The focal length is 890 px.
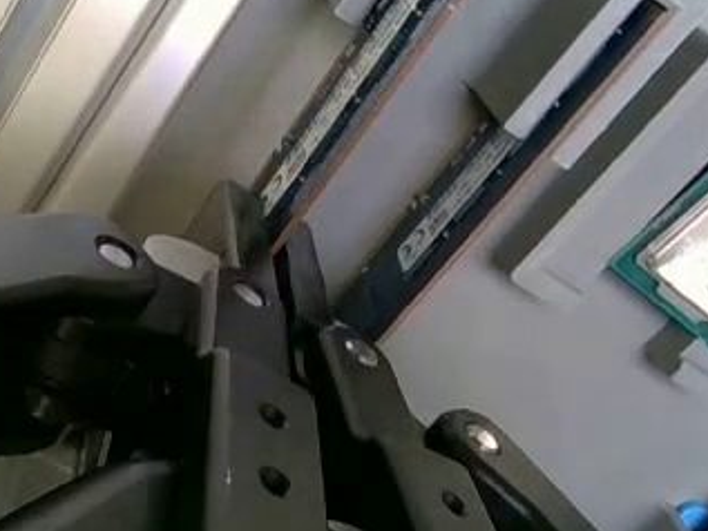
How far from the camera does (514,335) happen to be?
0.683ft

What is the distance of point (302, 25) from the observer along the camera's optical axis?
16.9cm

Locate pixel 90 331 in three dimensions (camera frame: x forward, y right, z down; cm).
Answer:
(10.5, -3.2, 0.8)

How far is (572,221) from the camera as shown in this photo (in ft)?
0.603

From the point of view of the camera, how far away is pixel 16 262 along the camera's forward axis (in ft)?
0.310

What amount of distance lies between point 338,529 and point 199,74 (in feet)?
0.349

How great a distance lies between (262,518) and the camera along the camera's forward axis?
76 mm

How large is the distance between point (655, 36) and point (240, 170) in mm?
79

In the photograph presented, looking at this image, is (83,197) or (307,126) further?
(83,197)

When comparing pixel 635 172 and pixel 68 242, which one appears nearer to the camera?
pixel 68 242

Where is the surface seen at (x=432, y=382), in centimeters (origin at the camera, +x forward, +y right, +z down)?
(21.2, 1.8, 2.7)

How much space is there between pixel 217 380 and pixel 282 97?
0.296ft

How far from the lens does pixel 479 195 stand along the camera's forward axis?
6.59 inches

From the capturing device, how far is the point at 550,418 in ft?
0.726

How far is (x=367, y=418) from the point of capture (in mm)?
110

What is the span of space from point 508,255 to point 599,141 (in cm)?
3.0

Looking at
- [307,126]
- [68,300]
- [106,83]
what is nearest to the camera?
[68,300]

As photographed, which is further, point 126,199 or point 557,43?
point 126,199

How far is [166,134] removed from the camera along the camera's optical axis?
6.95 inches

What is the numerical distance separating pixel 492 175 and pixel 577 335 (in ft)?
0.198

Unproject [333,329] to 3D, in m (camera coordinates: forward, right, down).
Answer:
(0.133, -0.003, 0.010)

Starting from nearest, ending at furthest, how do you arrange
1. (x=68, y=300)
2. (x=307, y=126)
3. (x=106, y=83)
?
(x=68, y=300) → (x=307, y=126) → (x=106, y=83)

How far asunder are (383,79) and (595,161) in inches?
2.43
